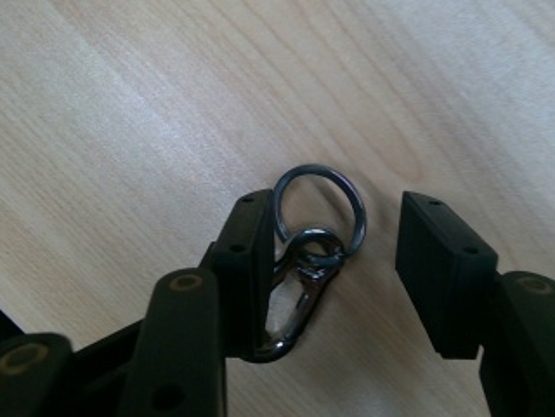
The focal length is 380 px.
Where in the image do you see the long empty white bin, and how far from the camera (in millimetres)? Not in the image.
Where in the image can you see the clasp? (316, 252)
